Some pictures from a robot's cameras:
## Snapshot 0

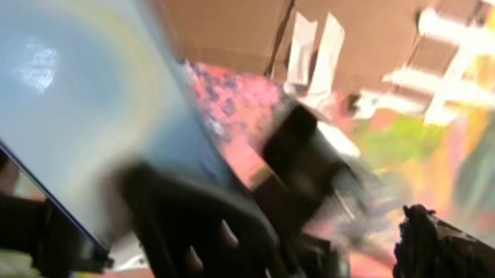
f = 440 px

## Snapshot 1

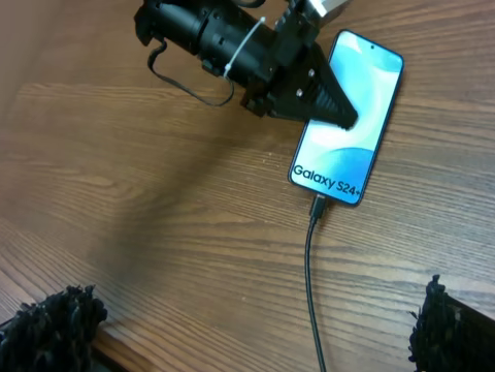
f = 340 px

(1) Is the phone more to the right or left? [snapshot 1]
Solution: right
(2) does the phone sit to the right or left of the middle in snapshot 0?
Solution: left
